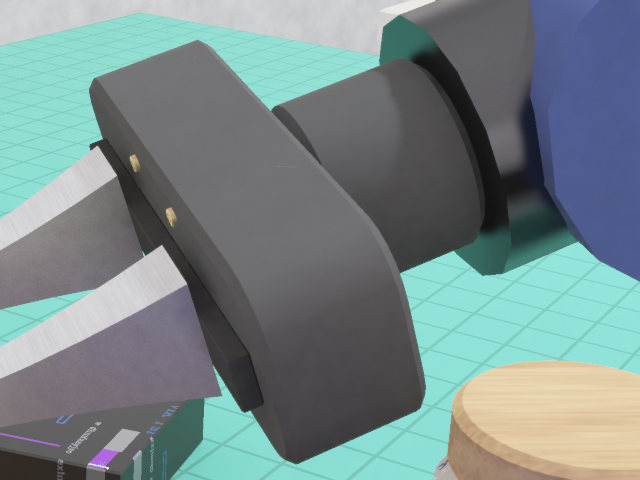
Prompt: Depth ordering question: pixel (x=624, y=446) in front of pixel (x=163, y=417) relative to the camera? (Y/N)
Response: Y

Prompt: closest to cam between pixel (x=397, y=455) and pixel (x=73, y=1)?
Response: Pixel (x=397, y=455)

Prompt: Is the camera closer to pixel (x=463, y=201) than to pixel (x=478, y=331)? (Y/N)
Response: Y

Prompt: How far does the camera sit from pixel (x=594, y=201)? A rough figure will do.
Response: ~16 inches

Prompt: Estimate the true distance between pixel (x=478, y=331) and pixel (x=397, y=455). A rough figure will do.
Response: ~6 inches

